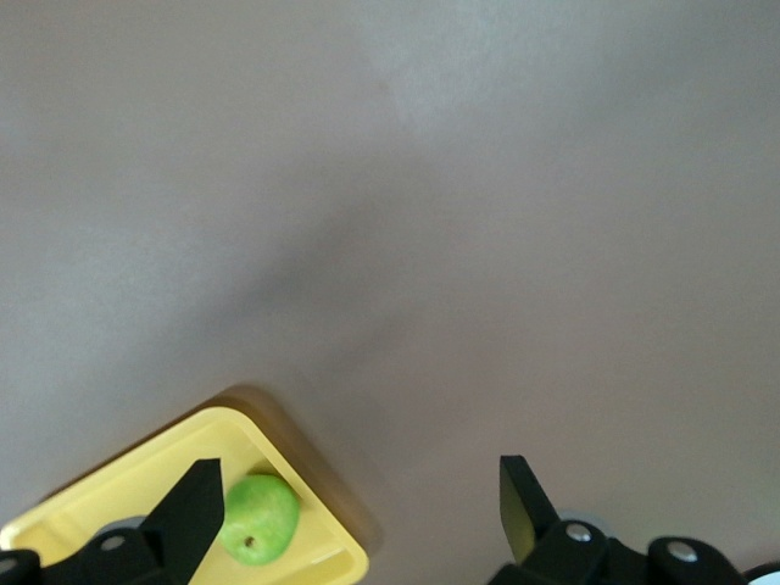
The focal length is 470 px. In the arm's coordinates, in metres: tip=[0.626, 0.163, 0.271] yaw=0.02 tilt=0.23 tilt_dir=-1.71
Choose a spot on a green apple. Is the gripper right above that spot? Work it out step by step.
Green apple: at (261, 505)
Where the gripper would land: (388, 257)
Offset right in the image: about -0.123 m
Offset up in the image: about -0.229 m
Image right, in the arm's axes = (cos(yaw), sin(yaw)) = (cos(0.02), sin(0.02)) = (1.000, 0.020)
Image up, in the arm's axes = (-sin(yaw), cos(yaw)) = (-0.020, 1.000)
Move = offset right * image right + offset up * image up = -0.123 * (1.000, 0.020) + (-0.229) * (-0.020, 1.000) = (-0.118, -0.231) m
Target = tip + move = (0.626, 0.163) + (-0.118, -0.231) = (0.508, -0.068) m
Distance to move = sqrt((-0.118)^2 + (-0.231)^2) = 0.259 m
Lined up (within 0.02 m)? 0.259 >= 0.02, so no
